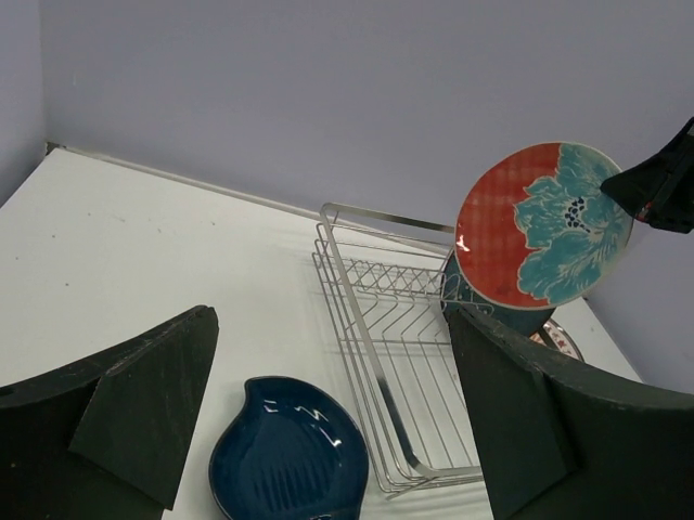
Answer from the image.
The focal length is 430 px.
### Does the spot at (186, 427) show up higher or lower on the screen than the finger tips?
In the image, the spot at (186, 427) appears lower than the finger tips.

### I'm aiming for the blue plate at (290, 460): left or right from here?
I'd say left.

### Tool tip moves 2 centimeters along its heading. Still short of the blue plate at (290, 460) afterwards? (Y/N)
Y

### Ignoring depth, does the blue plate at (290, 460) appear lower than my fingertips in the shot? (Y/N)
Y.

